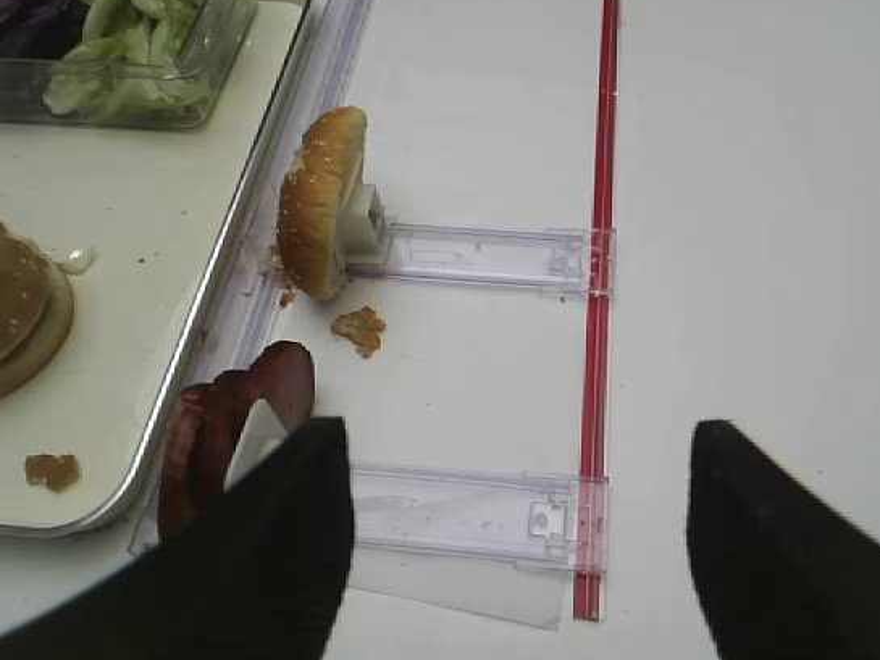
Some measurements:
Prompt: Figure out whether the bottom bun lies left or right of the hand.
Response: Left

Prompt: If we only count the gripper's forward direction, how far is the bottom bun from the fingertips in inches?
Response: Roughly 8.7 inches

